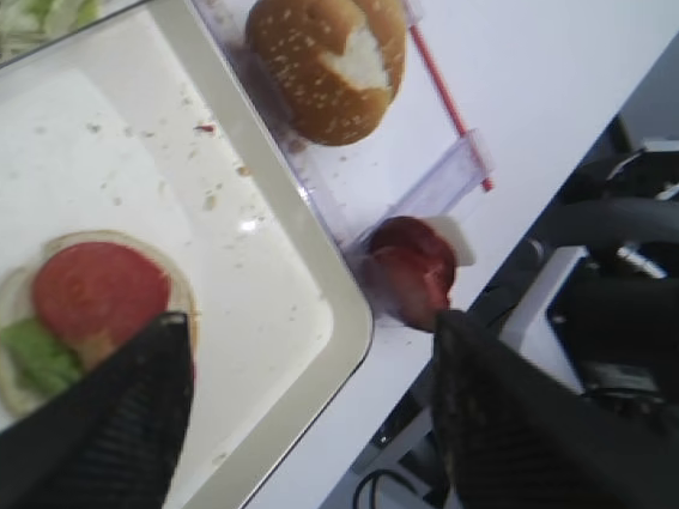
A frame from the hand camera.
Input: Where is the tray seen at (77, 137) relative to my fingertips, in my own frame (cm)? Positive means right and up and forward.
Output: (-10.6, +0.5, +16.4)
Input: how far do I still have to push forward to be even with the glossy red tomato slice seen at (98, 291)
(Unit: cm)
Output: 11.7
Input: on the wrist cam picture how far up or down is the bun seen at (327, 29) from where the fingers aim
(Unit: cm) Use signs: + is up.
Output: +5.1
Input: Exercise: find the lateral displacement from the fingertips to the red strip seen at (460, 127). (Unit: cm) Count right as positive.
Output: +11.9
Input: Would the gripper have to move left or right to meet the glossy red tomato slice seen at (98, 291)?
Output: left
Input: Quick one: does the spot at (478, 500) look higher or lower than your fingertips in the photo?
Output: lower
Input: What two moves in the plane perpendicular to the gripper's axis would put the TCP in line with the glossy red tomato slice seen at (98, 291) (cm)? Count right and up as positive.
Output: (-8.8, -4.9)
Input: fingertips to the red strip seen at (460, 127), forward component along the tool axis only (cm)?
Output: 34.3
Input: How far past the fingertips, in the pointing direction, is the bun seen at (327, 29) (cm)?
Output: 18.6
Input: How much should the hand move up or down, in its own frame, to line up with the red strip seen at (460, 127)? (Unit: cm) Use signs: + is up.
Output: -3.1
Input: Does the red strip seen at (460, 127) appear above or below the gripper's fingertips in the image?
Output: above
